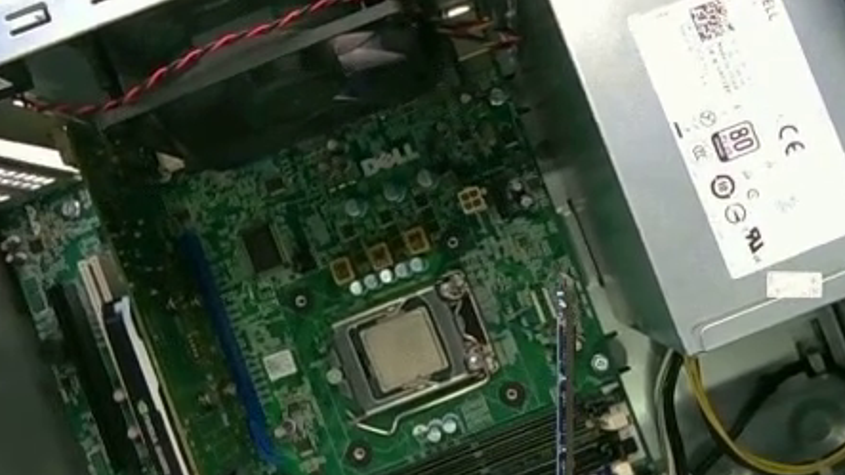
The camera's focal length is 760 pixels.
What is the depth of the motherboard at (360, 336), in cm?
35.0
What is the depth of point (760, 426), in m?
0.358
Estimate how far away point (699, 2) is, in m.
0.211
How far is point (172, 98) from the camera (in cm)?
20.9
